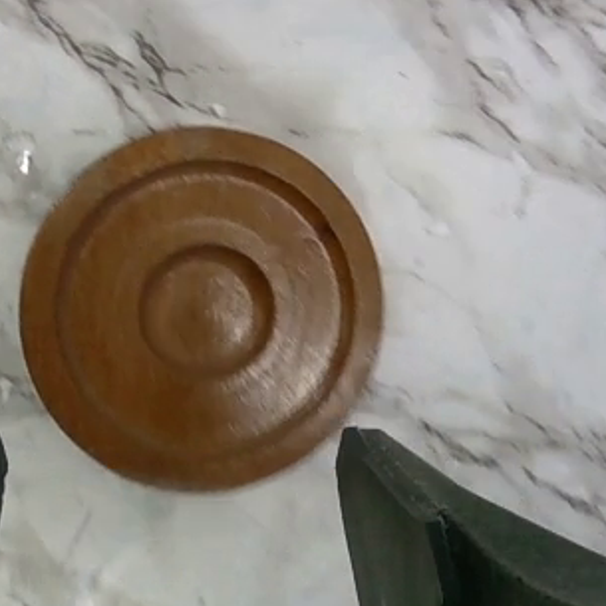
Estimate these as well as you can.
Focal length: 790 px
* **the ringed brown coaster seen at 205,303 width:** 10.8 cm
